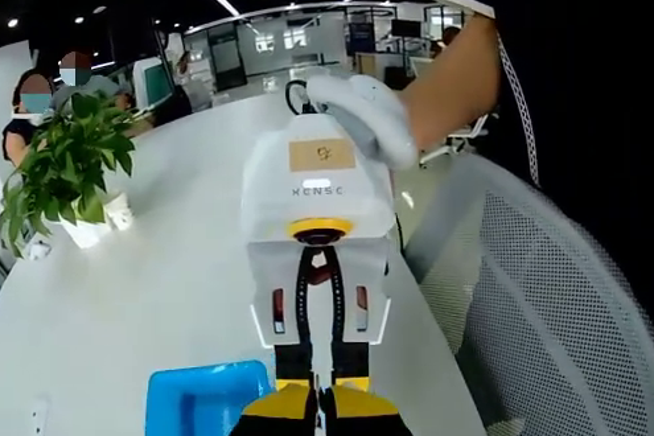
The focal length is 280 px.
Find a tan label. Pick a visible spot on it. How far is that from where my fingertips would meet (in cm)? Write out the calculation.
Where the fingertips would meet: at (324, 391), depth ~ 11.6 cm
Tan label: at (323, 156), depth ~ 10.2 cm
Forward = object depth - fingertip depth = 10.2 - 11.6 = -1.4 cm
Right of the fingertips ~ -0.1 cm
Down from the fingertips ~ -9.9 cm
Distance = sqrt(forward**2 + right**2 + down**2) = sqrt((-1.4)**2 + (-0.1)**2 + (-9.9)**2) = 10.0 cm
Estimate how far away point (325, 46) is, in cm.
393.8
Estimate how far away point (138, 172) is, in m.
0.78
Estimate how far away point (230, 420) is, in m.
0.23
